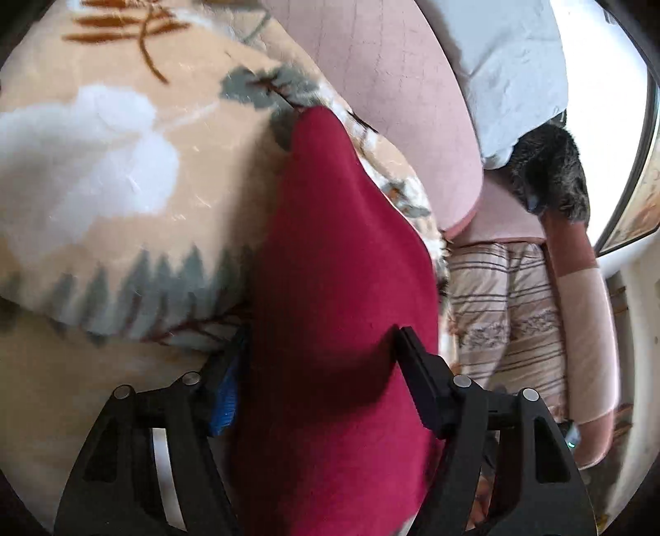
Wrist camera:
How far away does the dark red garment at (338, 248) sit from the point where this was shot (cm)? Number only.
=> 11
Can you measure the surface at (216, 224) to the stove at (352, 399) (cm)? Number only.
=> stove not found
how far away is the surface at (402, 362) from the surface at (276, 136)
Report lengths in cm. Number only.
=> 15
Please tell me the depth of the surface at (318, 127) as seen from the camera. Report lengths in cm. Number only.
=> 14
